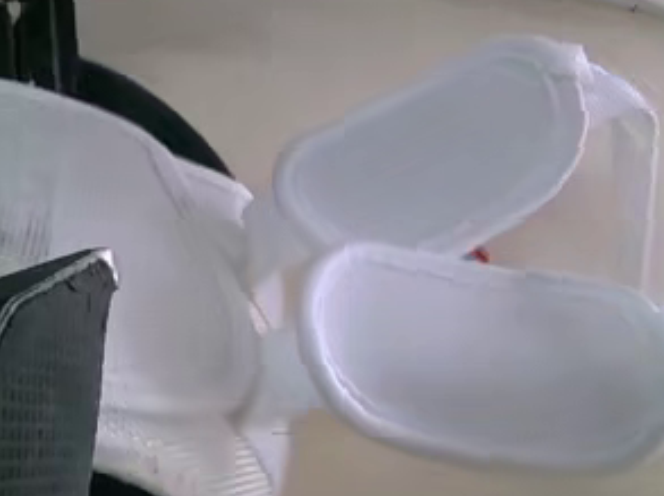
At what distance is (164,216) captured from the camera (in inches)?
6.86

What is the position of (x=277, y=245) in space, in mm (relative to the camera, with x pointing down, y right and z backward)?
(-1, -11, -180)

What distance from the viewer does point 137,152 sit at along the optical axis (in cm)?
17.8

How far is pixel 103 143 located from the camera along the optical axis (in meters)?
0.174

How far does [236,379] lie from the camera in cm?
16.2

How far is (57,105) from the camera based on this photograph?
6.82 inches

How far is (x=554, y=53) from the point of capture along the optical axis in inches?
7.05

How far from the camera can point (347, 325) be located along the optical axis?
5.29 inches

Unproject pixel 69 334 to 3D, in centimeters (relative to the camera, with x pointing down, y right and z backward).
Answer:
(0.9, -2.7, -9.1)

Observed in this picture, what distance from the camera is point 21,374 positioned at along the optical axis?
0.078 meters

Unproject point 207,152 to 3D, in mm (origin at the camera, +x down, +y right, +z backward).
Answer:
(-24, -31, -221)

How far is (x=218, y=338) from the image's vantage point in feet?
0.539
